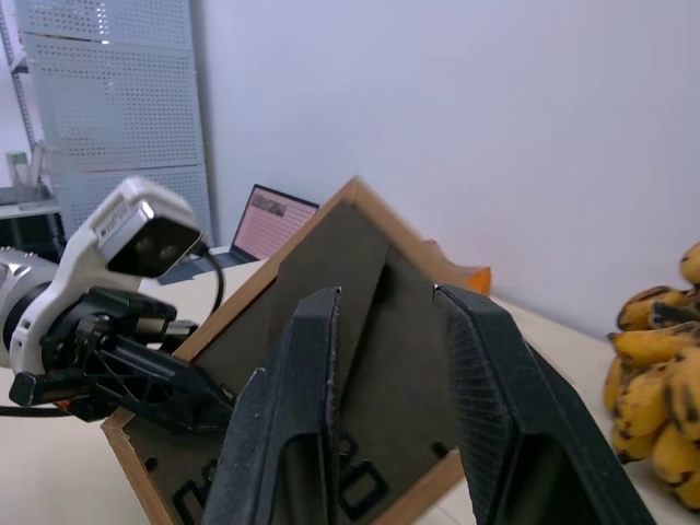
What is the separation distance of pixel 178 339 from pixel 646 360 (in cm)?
34.3

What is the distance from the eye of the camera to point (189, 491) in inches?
7.78

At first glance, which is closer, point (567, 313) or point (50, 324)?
point (50, 324)

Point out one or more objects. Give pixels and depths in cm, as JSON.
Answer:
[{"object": "back panel", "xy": [361, 235], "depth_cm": 20.1}]

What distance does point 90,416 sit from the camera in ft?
0.71

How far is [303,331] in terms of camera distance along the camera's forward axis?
76 millimetres

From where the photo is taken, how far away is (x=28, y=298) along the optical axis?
22.3cm

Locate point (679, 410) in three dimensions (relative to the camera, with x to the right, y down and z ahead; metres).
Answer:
(0.224, 0.100, 0.286)

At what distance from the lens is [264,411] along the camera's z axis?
63 millimetres

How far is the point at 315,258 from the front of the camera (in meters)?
0.21

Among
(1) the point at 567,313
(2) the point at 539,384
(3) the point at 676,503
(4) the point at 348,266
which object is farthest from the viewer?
(1) the point at 567,313

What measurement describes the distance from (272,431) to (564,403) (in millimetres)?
43

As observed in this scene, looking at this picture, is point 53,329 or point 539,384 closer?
point 539,384

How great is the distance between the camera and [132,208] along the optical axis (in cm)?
20.9

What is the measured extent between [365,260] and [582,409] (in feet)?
0.45

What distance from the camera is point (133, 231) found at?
0.21m

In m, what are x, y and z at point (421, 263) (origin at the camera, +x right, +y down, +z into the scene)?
(0.032, 0.000, 0.180)

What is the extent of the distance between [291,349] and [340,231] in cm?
13.9
